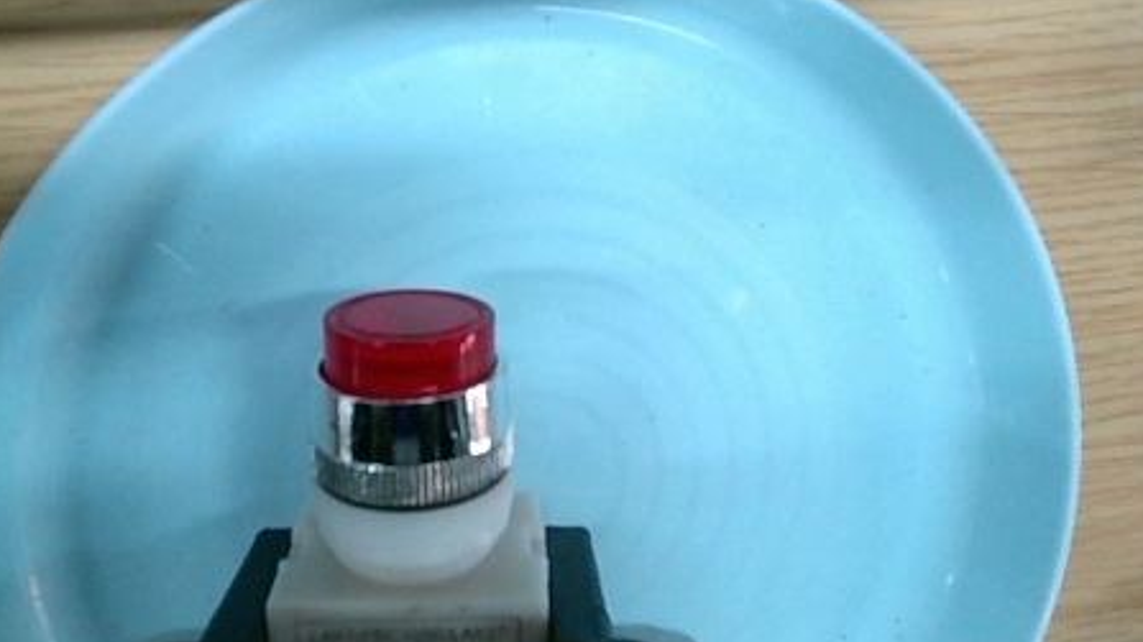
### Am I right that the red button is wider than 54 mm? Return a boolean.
False

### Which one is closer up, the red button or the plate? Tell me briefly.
the red button

